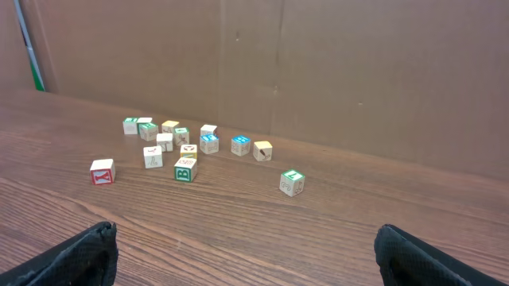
Operator: If I'm facing the camera, should I look to my left or right of the teal-faced cube at <241, 142> to find the small cube at <103, 166>?
[1] right [2] left
Robot: 1
Operator: If the wooden cube at <186, 166> and the small cube at <103, 166> were accidentally swapped, on which side of the small cube at <103, 166> would the wooden cube at <186, 166> then be, right or left?
[1] left [2] right
Robot: 1
